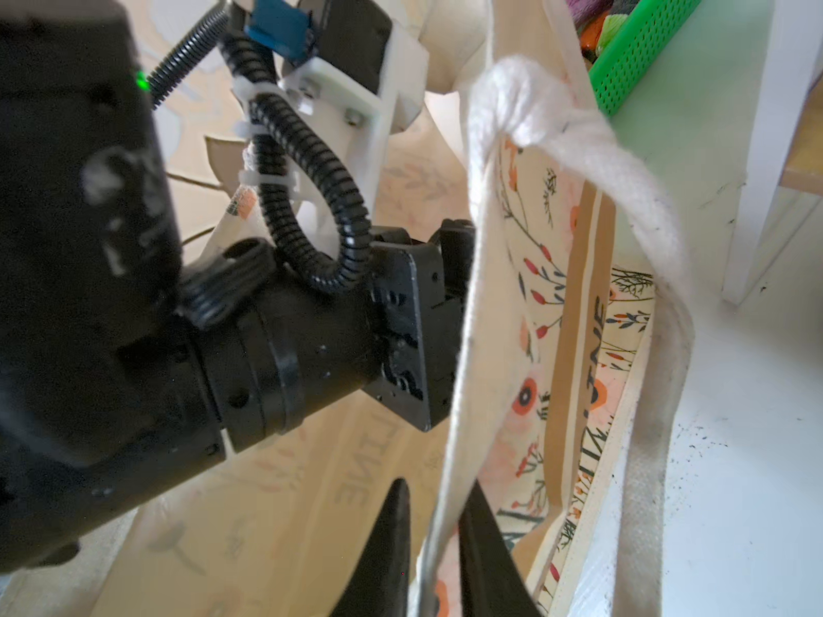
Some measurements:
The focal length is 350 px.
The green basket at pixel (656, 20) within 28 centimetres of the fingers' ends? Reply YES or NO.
NO
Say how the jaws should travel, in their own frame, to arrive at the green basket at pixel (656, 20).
right by 19.9 centimetres, up by 15.7 centimetres, forward by 31.1 centimetres
